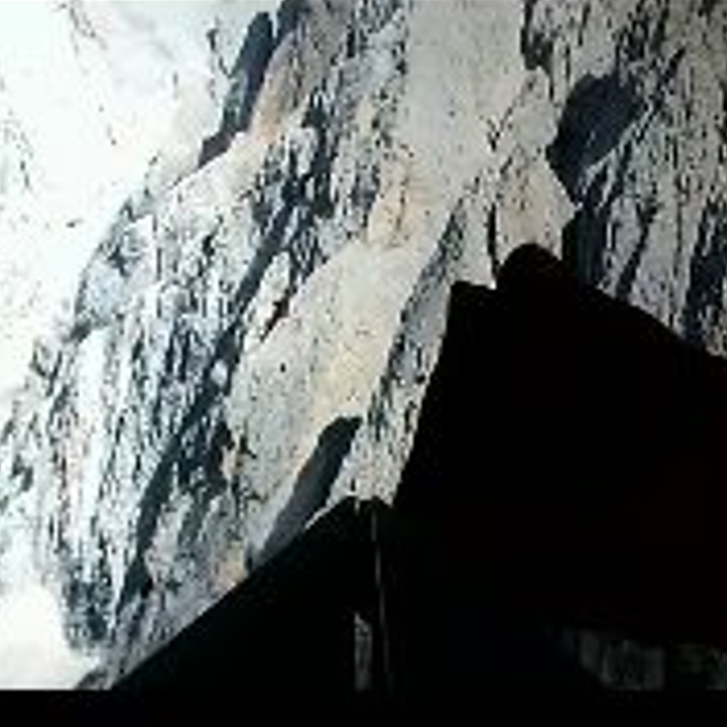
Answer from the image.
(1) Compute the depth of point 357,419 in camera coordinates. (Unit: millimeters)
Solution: about 558 millimeters
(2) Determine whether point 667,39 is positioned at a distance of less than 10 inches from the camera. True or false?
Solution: false
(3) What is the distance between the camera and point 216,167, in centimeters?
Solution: about 51.1 centimeters
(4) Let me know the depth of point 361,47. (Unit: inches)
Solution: about 21.3 inches
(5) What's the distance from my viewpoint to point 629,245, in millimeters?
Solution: about 628 millimeters
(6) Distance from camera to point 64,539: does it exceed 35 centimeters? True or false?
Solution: true
